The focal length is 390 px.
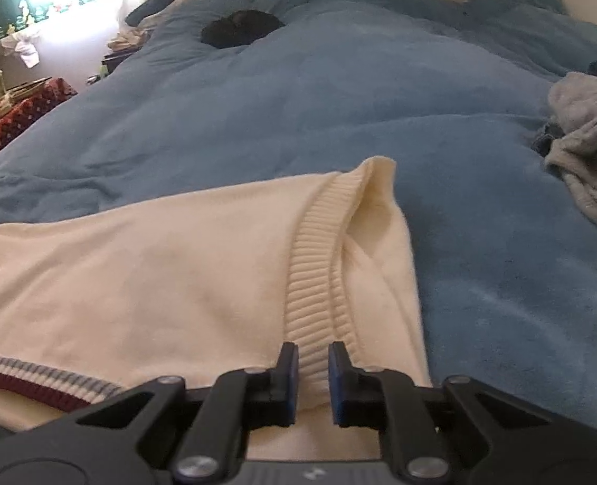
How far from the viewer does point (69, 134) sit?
0.558 m

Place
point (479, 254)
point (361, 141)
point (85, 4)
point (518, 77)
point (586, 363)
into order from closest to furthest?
point (586, 363) < point (479, 254) < point (361, 141) < point (518, 77) < point (85, 4)

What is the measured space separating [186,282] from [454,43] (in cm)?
56.6

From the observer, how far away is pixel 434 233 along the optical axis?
216 millimetres

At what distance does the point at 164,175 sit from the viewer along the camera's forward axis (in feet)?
1.237

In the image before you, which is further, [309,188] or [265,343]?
[309,188]

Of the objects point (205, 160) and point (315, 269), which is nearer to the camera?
point (315, 269)

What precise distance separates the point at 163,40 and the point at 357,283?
152.0 cm

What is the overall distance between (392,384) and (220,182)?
0.277 meters

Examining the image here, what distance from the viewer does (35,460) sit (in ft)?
0.158

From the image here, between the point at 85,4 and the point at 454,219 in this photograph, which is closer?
the point at 454,219

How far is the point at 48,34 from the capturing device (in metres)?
2.013

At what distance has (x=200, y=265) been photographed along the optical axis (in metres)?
0.222

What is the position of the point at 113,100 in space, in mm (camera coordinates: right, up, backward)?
(-374, 289, -690)

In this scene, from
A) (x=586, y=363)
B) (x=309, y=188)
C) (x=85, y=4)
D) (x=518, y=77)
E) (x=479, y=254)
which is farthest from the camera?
(x=85, y=4)

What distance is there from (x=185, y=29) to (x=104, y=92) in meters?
0.794

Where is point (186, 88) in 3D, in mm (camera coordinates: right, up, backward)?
(-210, 287, -670)

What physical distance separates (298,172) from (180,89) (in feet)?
1.561

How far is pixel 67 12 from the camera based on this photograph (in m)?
1.873

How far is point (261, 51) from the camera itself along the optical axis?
0.759 metres

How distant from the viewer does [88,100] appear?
714 mm

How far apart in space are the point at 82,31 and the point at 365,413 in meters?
2.772

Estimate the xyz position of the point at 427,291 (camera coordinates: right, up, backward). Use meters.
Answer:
(0.064, -0.024, -0.185)
